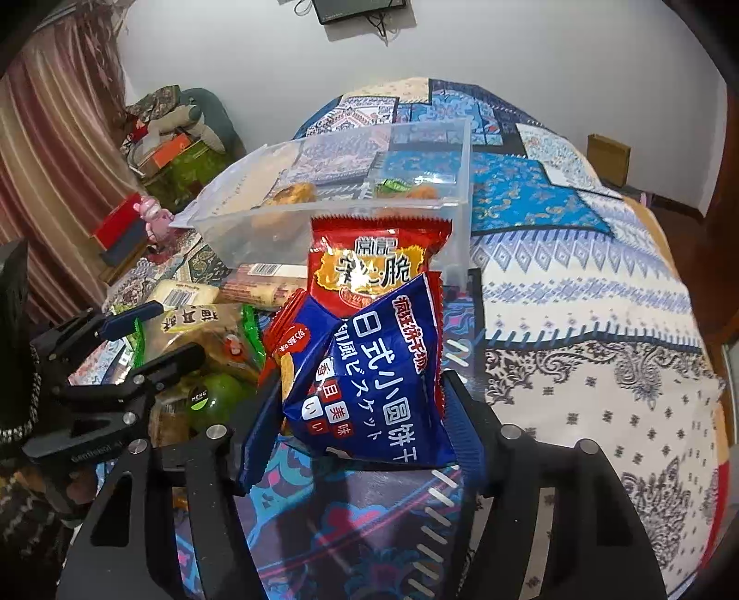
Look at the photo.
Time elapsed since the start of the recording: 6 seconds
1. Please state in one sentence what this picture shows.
A black gripper is positioned around a blue snack packet on a patterned surface, with other packaged snacks and a clear plastic container nearby.
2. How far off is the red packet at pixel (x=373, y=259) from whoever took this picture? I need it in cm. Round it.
16
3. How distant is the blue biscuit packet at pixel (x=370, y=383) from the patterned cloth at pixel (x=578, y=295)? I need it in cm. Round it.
17
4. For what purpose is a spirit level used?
A spirit level is used to check whether a surface is horizontal or vertical.
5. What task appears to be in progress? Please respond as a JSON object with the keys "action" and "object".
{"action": "grasping", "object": "blue snack packet"}
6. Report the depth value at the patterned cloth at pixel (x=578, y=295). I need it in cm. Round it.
16
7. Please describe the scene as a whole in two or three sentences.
The view shows an indoor room with pale walls, a striped curtain on the left and a large surface covered in multicoloured patterned fabric. Several packaged snacks and a transparent plastic container rest on the fabric, and a black gripper reaches in from the foreground. Assorted belongings, including a pink toy, are piled near the curtain.
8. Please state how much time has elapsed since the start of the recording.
6 seconds
